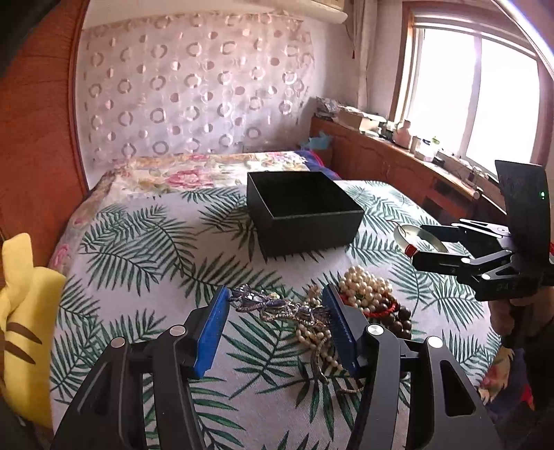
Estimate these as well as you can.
Report the depth value at the surface at (218, 248). [cm] Leave out the unit. 25.7
Report the depth value at the surface at (317, 68). [cm] Leave out the unit. 171.4
Report the depth value at the surface at (217, 235). [cm] Leave out the unit. 27.6
Report the depth value at the surface at (452, 177). [cm] Leave out the unit. 102.7
Report the depth value at the surface at (315, 75). [cm] Leave out the unit. 176.6
Report the depth value at the surface at (399, 360). [cm] Leave out the unit. 5.4
How far do you reckon the surface at (315, 75) is from the surface at (217, 235)? [cm] Leave out the unit. 230.8
Give the depth of the surface at (202, 74) relative to the camera. [cm] Leave out the unit. 142.0
